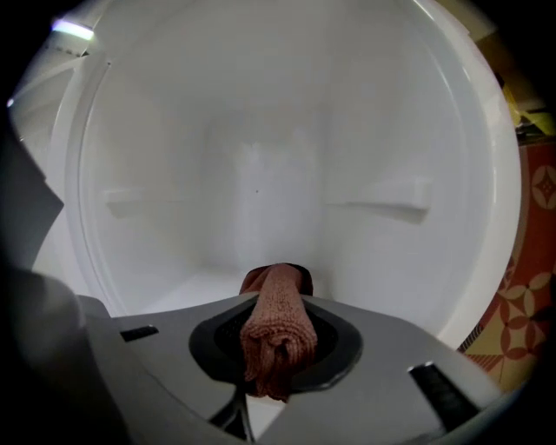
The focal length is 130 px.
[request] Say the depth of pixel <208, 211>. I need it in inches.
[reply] 7.9 in.
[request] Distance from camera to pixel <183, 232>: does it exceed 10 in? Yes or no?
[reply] No.
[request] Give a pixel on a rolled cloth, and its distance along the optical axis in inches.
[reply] <276, 331>, 1.9 in
